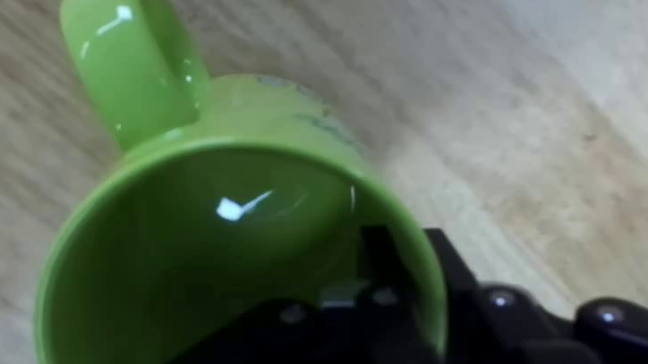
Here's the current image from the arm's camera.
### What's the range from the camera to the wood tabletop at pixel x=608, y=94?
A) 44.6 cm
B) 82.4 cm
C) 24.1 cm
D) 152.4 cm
C

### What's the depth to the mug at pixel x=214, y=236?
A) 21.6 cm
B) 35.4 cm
A

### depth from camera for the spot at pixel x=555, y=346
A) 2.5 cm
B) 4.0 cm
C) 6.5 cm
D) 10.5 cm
D

